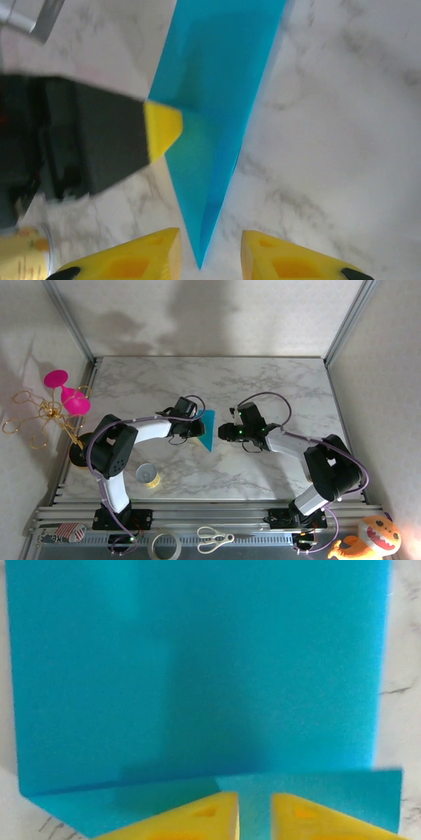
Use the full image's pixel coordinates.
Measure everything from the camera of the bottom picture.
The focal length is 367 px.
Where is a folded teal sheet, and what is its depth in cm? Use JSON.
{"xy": [197, 635], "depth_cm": 9.0}
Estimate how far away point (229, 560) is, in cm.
9.1
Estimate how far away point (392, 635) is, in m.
0.120
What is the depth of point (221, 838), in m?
0.067
